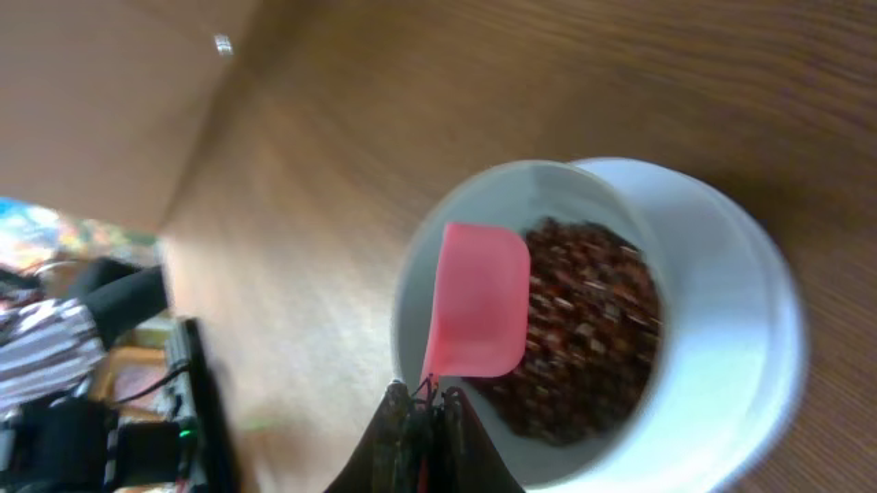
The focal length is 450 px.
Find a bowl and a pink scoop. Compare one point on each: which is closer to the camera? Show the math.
Bowl: at (707, 422), depth ≈ 15.5 cm
Pink scoop: at (476, 343), depth ≈ 10.2 cm
Comparison: 10.2 < 15.5
Closer: pink scoop
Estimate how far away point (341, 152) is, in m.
0.450
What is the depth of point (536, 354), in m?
0.192
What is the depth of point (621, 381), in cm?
16.9
